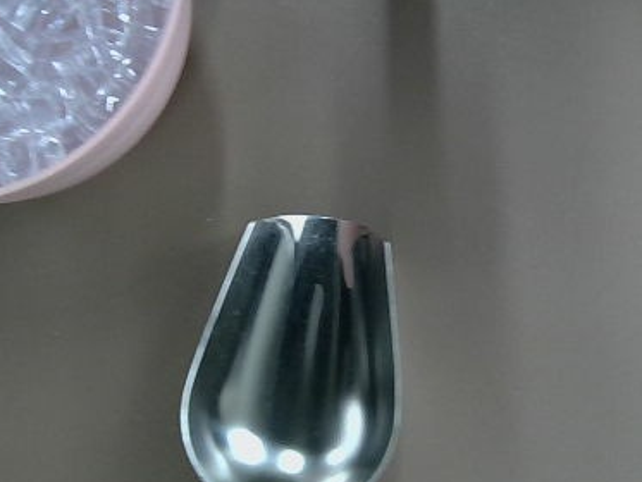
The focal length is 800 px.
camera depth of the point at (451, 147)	41.1 centimetres
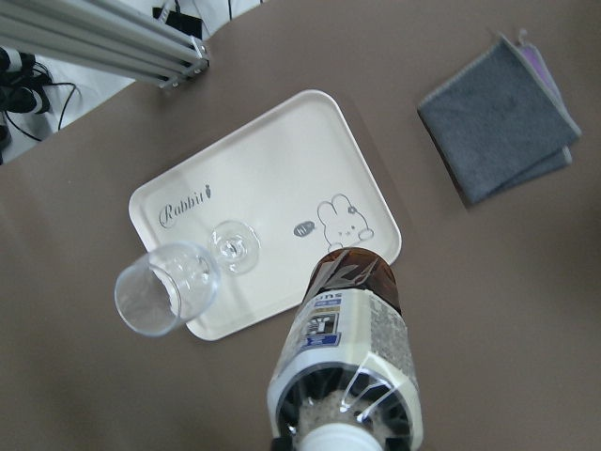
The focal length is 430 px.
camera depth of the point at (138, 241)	58.9 centimetres
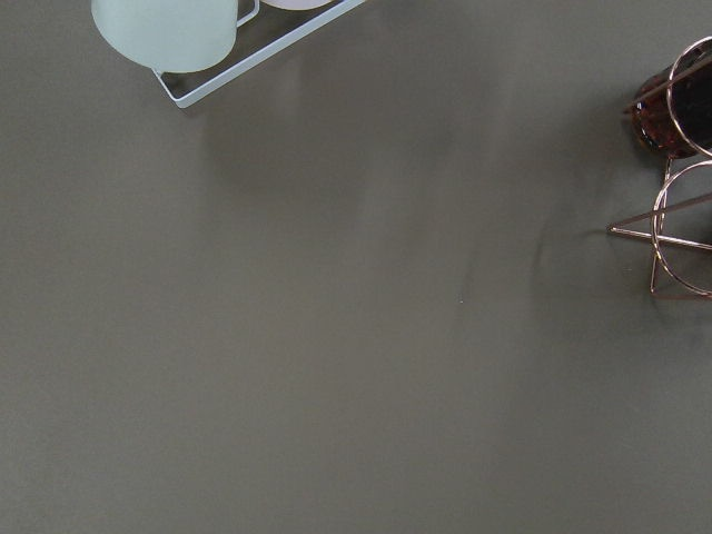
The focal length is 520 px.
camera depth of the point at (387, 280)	36.8 centimetres
